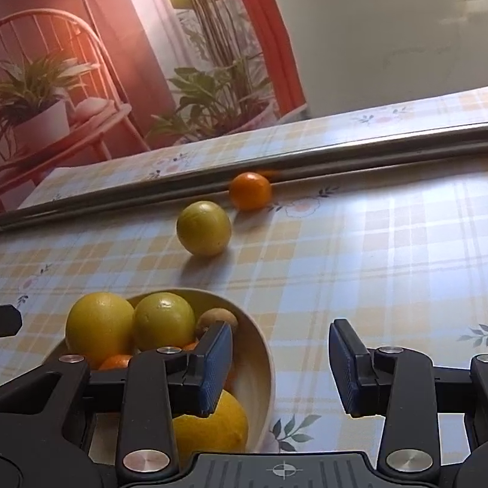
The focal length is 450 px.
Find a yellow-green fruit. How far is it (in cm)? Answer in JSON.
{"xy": [164, 321], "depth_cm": 27.4}
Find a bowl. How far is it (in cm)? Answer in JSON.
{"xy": [254, 383], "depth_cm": 25.2}
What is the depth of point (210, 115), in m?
1.179
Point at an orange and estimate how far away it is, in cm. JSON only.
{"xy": [251, 191], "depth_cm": 40.5}
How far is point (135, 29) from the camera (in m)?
0.985
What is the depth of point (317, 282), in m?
0.320
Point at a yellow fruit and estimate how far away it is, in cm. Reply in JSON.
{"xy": [101, 318], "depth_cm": 28.1}
